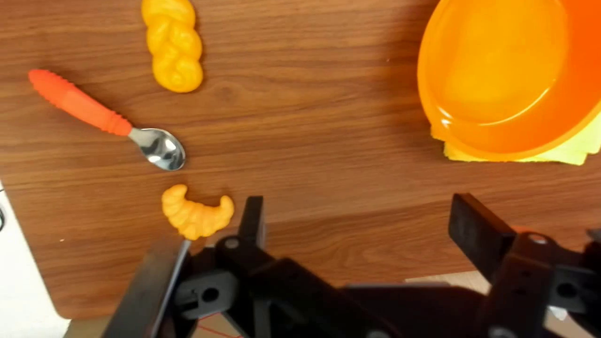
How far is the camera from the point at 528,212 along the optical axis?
1.197 ft

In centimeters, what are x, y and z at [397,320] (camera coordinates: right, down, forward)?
(2.3, 3.6, 8.2)

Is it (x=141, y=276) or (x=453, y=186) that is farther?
(x=453, y=186)

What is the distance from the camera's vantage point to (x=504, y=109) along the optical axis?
31.6 cm

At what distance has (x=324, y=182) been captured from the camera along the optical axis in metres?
0.334

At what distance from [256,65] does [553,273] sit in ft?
0.826

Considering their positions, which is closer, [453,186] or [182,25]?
[182,25]

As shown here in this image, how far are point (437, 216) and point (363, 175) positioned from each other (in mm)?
95

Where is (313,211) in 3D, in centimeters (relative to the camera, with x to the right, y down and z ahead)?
(1.4, 4.3, 34.5)

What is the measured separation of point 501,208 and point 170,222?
1.111 feet

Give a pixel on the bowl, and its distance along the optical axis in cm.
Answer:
[497,70], 30.4 cm

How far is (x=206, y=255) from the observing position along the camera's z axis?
115 mm

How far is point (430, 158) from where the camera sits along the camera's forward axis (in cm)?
33.4

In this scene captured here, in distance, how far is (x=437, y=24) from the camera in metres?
0.256

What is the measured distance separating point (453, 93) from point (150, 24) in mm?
257

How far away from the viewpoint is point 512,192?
0.355m

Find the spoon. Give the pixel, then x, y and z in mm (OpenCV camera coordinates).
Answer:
(89, 107), at (-169, -49, 277)

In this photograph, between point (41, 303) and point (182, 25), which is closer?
point (182, 25)

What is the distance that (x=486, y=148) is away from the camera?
29.2cm
